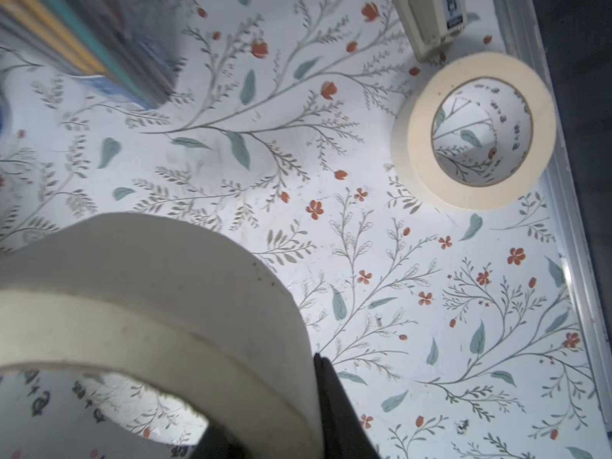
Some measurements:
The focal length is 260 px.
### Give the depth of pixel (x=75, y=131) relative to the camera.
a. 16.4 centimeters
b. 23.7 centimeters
b

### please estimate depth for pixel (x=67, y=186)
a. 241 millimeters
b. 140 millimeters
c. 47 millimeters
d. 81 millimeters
a

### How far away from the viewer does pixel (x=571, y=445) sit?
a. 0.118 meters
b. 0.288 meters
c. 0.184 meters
b

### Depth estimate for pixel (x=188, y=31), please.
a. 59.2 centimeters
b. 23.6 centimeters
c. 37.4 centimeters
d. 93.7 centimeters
b

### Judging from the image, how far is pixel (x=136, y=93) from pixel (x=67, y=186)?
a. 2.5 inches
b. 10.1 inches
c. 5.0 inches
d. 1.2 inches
c

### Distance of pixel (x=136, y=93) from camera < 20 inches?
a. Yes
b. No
a

